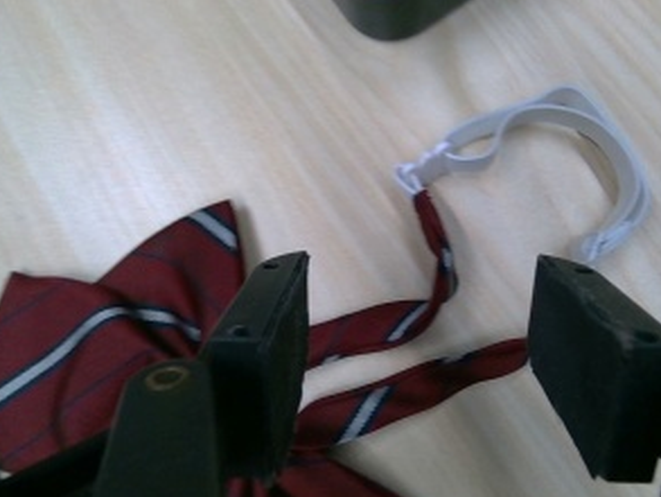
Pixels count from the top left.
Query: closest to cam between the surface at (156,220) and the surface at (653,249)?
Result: The surface at (653,249)
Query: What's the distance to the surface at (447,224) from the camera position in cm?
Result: 15.9 cm
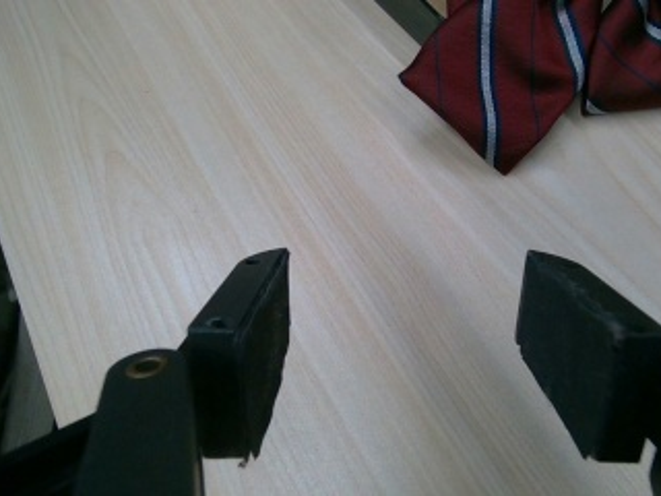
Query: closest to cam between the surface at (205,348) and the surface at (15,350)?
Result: The surface at (205,348)
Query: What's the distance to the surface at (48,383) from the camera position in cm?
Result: 20.5 cm
